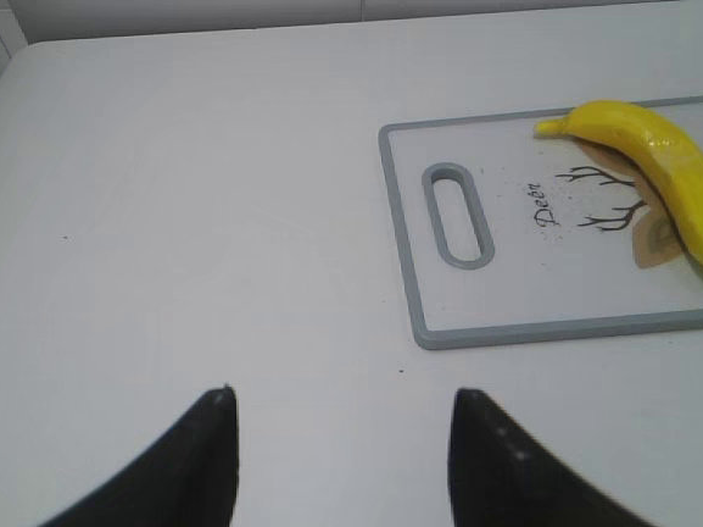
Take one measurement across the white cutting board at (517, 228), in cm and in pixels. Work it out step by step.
Real size ≈ 19.7 cm
Edge pixels: (397, 239), (665, 215)
Size in the image = √((665 - 397)² + (239 - 215)²) = 269 px
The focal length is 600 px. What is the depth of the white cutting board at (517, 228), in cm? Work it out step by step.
Distance from the camera = focal length × real size / size in the image = 600 × 19.7 / 269 = 43.9 cm
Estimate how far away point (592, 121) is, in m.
0.481
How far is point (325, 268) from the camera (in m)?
0.438
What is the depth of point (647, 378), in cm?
36.9
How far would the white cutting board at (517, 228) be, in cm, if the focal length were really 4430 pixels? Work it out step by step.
Distance from the camera = focal length × real size / size in the image = 4430 × 19.7 / 269 = 324.4 cm
